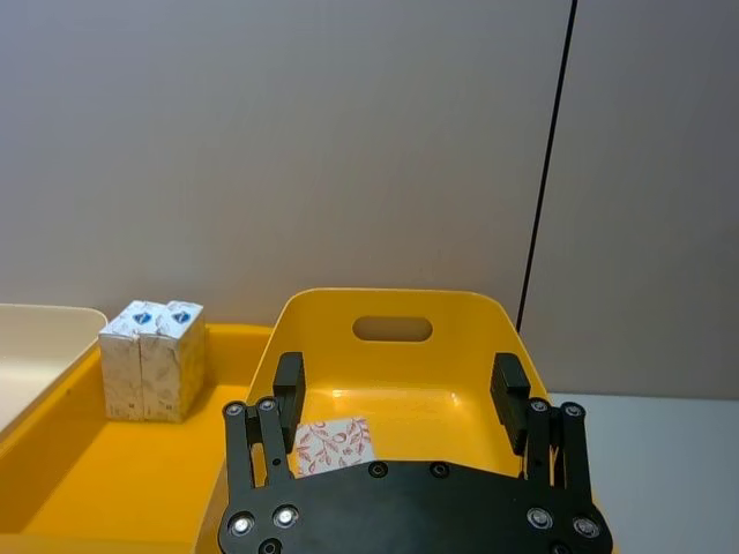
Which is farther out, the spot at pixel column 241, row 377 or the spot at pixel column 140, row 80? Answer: spot at pixel column 241, row 377
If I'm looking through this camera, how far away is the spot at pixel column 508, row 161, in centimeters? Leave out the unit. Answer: 39.3
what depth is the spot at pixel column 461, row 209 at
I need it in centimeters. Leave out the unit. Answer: 41.4
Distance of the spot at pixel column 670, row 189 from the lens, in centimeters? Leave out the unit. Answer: 39.5
